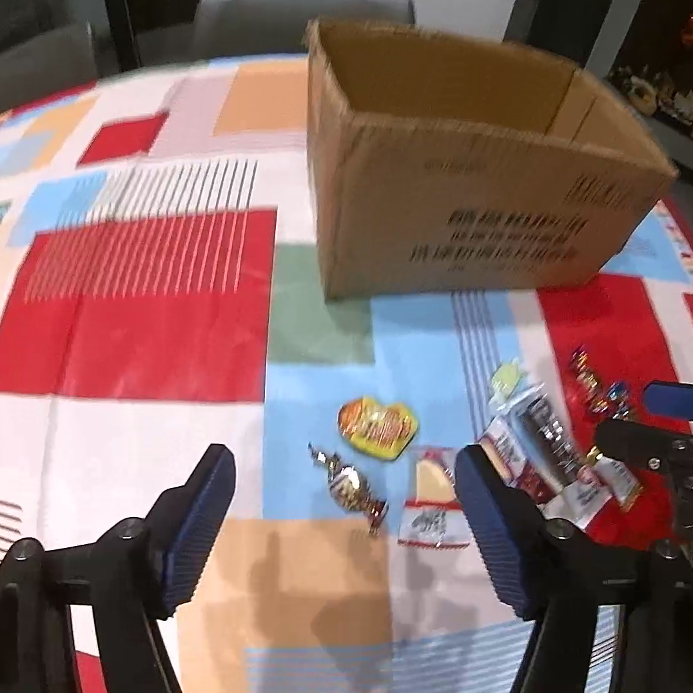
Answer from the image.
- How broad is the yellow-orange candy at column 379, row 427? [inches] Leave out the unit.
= 1.3
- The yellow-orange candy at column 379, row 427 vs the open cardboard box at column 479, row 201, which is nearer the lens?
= open cardboard box
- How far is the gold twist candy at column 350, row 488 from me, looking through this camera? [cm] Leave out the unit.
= 21.6
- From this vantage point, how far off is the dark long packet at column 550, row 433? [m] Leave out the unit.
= 0.234
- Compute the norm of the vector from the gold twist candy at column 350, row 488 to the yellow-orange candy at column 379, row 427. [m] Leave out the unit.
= 0.040
